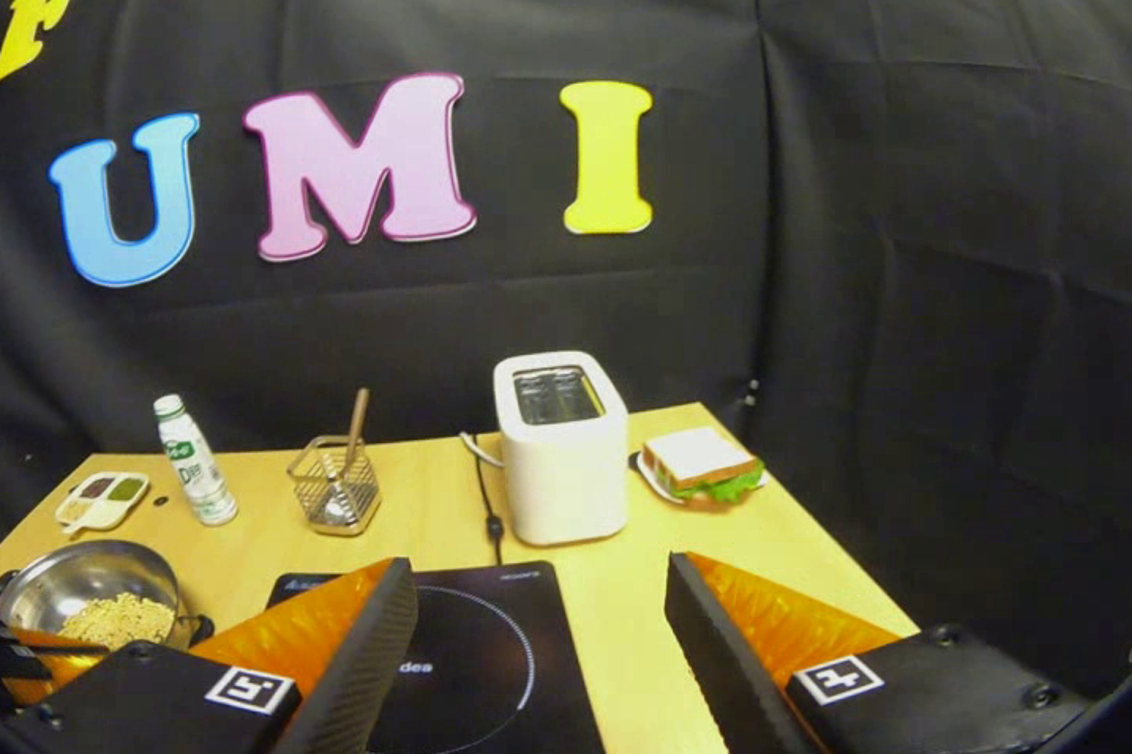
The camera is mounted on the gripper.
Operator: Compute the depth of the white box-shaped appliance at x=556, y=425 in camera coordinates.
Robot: The white box-shaped appliance at x=556, y=425 sits about 49.8 centimeters away.
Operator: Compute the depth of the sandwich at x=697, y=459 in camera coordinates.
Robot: The sandwich at x=697, y=459 sits about 59.0 centimeters away.
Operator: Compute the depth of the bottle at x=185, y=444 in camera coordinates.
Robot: The bottle at x=185, y=444 sits about 54.5 centimeters away.
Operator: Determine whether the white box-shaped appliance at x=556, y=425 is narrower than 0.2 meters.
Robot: yes
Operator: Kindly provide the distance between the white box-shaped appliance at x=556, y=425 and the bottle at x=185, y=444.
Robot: Close to 49.3 centimeters.
